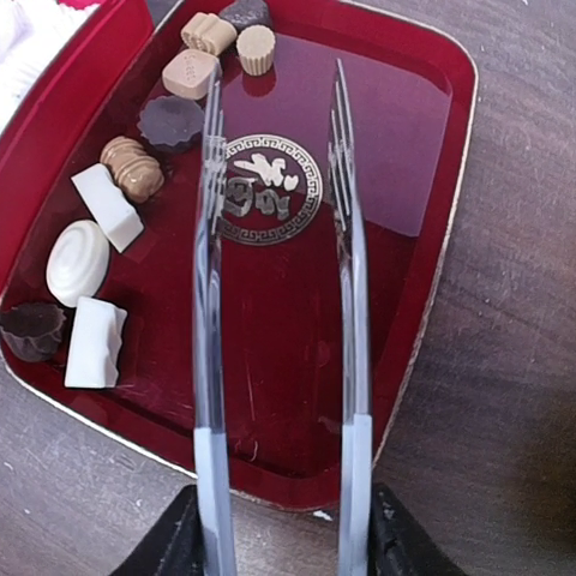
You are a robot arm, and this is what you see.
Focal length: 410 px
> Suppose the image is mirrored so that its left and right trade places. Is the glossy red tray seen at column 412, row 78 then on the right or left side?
Left.
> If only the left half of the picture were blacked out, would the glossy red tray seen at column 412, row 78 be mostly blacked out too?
No.
